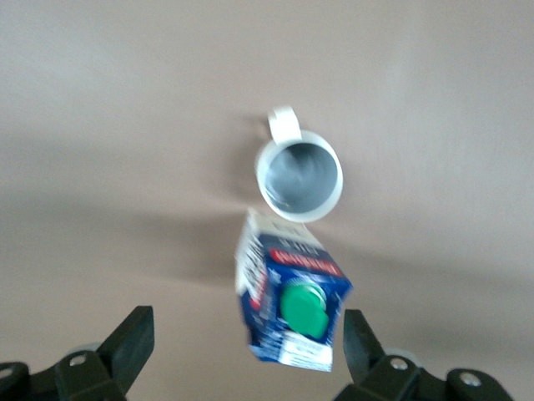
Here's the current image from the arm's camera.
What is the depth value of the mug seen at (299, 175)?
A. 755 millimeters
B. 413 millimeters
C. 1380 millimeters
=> B.
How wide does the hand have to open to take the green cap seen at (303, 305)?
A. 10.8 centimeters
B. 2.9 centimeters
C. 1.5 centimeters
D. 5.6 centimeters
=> B.
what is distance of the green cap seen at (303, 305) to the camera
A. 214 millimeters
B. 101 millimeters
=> A.
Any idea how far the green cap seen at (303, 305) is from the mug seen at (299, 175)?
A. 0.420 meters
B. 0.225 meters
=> B.
